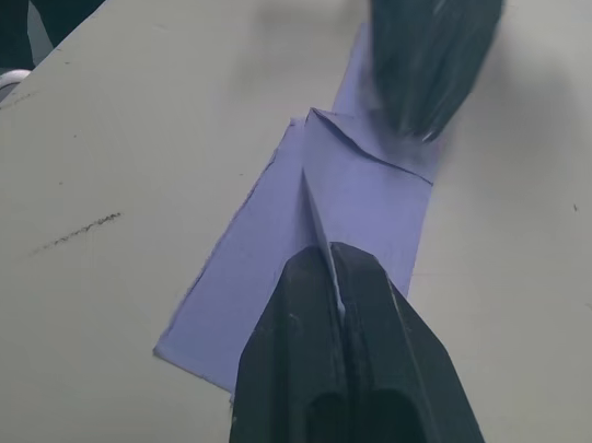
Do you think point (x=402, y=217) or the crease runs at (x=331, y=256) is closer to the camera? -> crease runs at (x=331, y=256)
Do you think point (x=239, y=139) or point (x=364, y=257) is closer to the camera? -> point (x=364, y=257)
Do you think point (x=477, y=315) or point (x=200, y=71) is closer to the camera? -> point (x=477, y=315)
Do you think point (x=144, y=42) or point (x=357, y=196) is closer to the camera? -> point (x=357, y=196)
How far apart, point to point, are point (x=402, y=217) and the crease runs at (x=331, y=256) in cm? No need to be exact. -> 4
